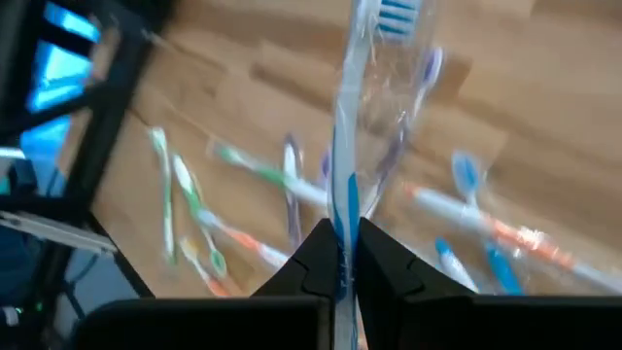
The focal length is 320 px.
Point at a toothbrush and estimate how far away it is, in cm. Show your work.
Pixel: (156, 132)
Edges: (156, 127), (174, 264)
Span in the image = sqrt((174 - 156)^2 + (264 - 127)^2) = 138 px
Real span ≈ 19.0 cm
Distance from the camera = focal length * real span / span in the image = 320 * 19.0 / 138 = 44.1 cm
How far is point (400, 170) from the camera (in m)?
0.27
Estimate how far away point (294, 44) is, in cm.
34.6
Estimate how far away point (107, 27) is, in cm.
55.1
